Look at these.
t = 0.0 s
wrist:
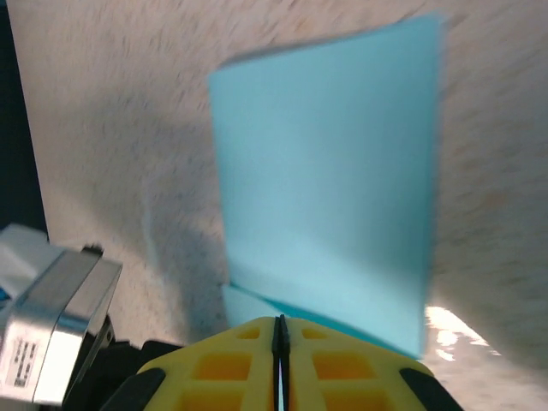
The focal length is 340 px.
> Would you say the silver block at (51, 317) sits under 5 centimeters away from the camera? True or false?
false
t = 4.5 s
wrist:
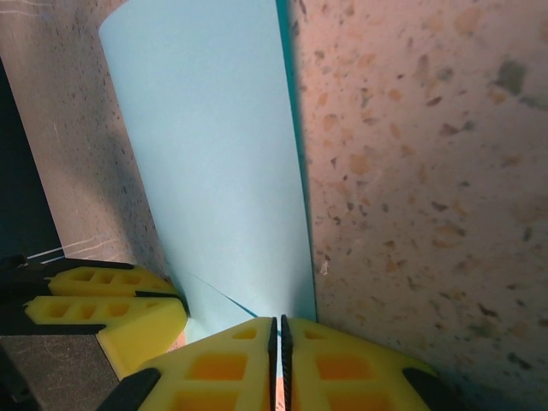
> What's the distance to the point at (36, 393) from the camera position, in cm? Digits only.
13.1
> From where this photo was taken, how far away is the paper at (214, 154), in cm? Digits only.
10.4
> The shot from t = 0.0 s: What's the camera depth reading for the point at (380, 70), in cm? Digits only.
9.8
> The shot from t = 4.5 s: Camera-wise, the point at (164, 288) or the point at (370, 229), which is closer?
point at (370, 229)
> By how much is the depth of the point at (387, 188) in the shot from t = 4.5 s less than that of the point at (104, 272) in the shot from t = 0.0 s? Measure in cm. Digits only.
7.2
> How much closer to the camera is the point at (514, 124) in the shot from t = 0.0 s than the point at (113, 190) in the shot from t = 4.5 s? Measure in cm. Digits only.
13.7
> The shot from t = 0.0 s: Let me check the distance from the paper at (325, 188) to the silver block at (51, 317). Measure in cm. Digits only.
10.2
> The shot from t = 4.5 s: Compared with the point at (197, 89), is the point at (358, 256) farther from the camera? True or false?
false
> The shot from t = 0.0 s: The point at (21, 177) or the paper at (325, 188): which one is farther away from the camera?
point at (21, 177)
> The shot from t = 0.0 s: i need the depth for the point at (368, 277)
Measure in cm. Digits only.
11.4
